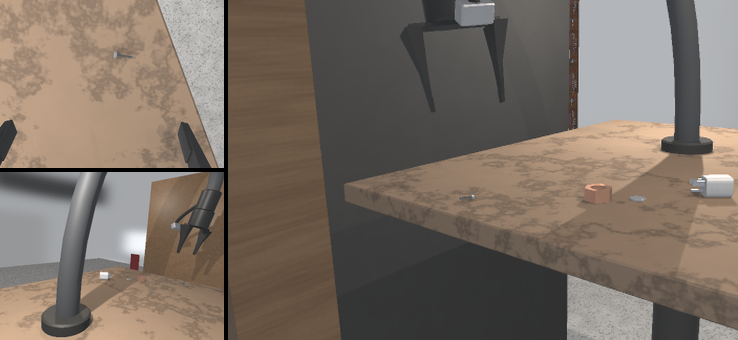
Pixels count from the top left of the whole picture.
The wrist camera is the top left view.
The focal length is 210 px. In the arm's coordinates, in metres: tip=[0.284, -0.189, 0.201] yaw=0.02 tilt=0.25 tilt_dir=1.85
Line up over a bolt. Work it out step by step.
Bolt: pixel (116, 54)
Going straight down, the gripper lands at: (114, 57)
Error right in the image: about 0.003 m
Error up in the image: about 0.005 m
Image right, in the arm's axes = (cos(yaw), sin(yaw)) = (cos(0.02), sin(0.02)) = (1.000, 0.020)
Image up, in the arm's axes = (-sin(yaw), cos(yaw)) = (-0.020, 1.000)
Move = error right * image right + error up * image up = 0.003 * (1.000, 0.020) + 0.005 * (-0.020, 1.000) = (0.003, 0.005) m
Target = tip + move = (0.284, -0.189) + (0.003, 0.005) = (0.287, -0.184) m
Distance to move = sqrt(0.003^2 + 0.005^2) = 0.006 m
Lined up already (within 0.02 m)? 0.006 < 0.02, so yes
